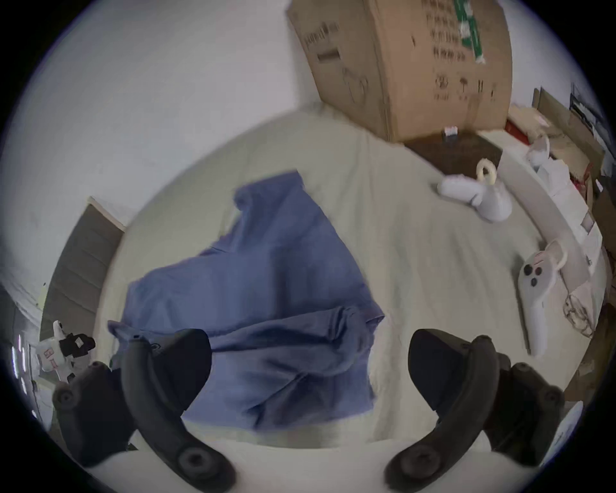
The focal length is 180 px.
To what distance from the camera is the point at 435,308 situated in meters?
0.16

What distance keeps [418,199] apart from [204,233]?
0.42 m

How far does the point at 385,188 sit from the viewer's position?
0.892ft

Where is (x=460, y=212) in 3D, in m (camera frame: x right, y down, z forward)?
(0.228, -0.051, 0.206)

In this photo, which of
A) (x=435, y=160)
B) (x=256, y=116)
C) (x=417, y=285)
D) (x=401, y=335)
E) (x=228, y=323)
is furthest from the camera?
(x=256, y=116)

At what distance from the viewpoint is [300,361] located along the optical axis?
167 mm

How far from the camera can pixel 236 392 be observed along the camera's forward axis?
0.525 ft

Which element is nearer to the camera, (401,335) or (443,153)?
(401,335)

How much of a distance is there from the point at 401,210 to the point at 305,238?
0.483 ft

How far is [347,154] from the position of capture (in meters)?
0.35

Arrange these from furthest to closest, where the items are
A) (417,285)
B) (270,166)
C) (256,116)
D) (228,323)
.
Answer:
(256,116), (270,166), (228,323), (417,285)

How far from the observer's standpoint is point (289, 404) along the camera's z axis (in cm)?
14.6

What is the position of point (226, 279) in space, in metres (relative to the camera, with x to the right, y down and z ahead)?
(-0.133, 0.052, 0.275)

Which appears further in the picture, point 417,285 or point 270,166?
point 270,166

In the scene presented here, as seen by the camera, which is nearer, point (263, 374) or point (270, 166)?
point (263, 374)

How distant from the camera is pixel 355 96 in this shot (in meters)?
0.37

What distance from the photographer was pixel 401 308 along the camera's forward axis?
177 millimetres

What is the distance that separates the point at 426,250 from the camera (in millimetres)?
200

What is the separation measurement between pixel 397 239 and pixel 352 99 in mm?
430

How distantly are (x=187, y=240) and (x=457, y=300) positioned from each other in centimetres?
52.4

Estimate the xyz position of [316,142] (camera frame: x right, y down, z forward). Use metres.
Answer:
(0.022, -0.270, 0.424)

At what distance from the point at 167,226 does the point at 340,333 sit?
60.4 centimetres

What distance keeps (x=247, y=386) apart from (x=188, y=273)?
248 millimetres
